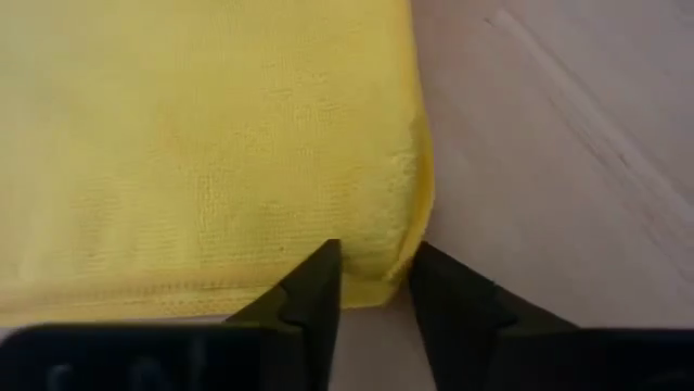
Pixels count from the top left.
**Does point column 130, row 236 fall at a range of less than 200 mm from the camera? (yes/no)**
yes

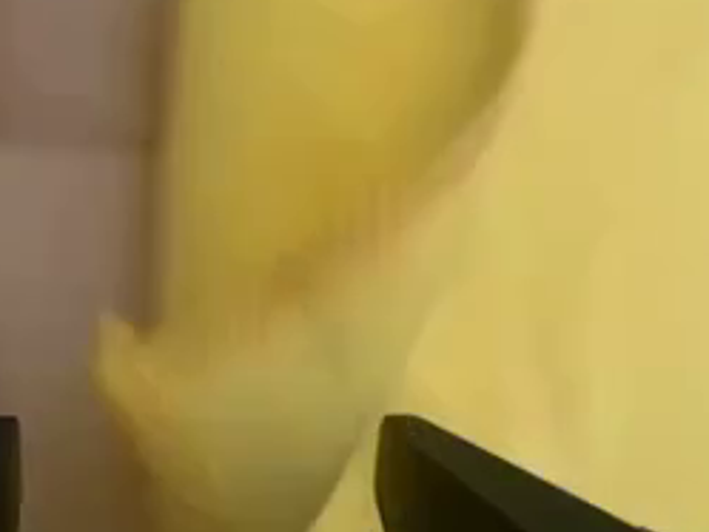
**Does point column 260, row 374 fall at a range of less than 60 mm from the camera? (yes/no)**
no

